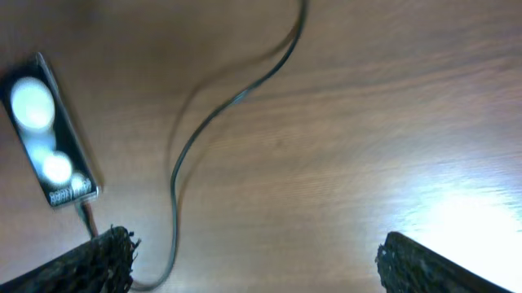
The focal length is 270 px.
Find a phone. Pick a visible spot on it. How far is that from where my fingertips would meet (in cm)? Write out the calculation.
Where the fingertips would meet: pixel (258, 242), depth ≈ 9.5 cm
Phone: pixel (29, 92), depth ≈ 29.2 cm
Ahead = object depth - fingertip depth = 29.2 - 9.5 = 19.7 cm
Right of the fingertips ≈ -25.5 cm
Down from the fingertips ≈ -9.4 cm
Straight-line distance = √(ahead² + right² + down²) = √(19.7² + (-25.5)² + (-9.4)²) = 33.6 cm
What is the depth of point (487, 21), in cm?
22.2
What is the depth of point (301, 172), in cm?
26.2
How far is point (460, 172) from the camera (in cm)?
23.9
